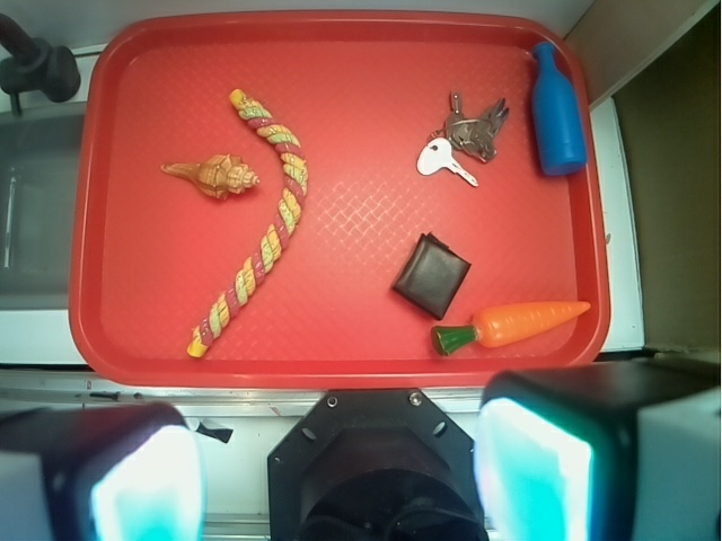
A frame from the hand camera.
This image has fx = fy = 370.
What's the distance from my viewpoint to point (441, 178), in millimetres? It's about 290 millimetres away.
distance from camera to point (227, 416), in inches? Looks like 10.8 inches.
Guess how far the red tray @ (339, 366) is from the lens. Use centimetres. Roughly 27.4 centimetres.
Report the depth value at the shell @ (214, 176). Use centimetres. 26.5 centimetres.
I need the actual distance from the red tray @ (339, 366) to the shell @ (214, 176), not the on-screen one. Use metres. Around 0.165 metres, point to point.
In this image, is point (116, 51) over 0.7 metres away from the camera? no
